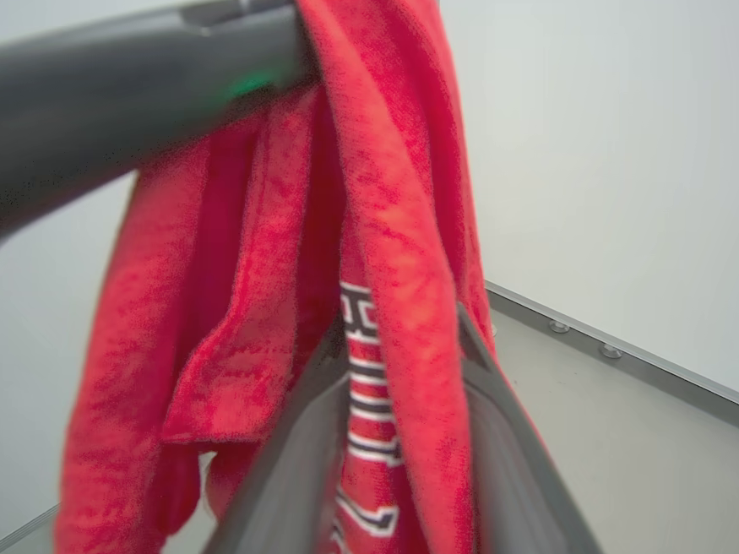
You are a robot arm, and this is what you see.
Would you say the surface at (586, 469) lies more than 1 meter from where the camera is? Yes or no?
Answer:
no
